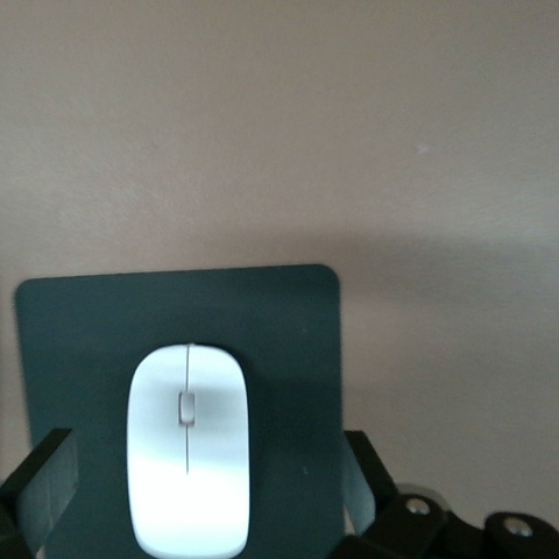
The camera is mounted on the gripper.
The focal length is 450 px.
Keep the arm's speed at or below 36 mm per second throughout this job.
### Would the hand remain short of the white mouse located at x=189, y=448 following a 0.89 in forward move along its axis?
Yes.

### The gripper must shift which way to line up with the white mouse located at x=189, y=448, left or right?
left

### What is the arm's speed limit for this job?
36 mm per second

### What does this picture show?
It shows a white computer mouse on a dark pad, seen between the fingers of a gripper.

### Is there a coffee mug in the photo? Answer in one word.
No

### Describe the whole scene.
A white computer mouse with a scroll wheel rests on a dark mouse pad with rounded corners. The pad lies on a plain tan surface with soft shadows across it. Black gripper fingers reach in from the lower left and lower right.

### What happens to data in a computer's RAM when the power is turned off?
It is normally lost, because RAM needs power to hold data.

